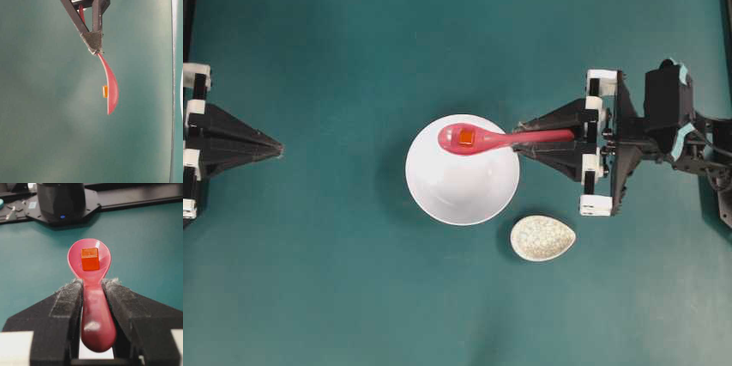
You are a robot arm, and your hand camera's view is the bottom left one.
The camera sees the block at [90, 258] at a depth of 183 mm.
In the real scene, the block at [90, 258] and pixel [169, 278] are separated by 319 mm, point to point.
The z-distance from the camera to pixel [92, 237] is 581 mm.
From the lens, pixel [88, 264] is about 183 mm away.
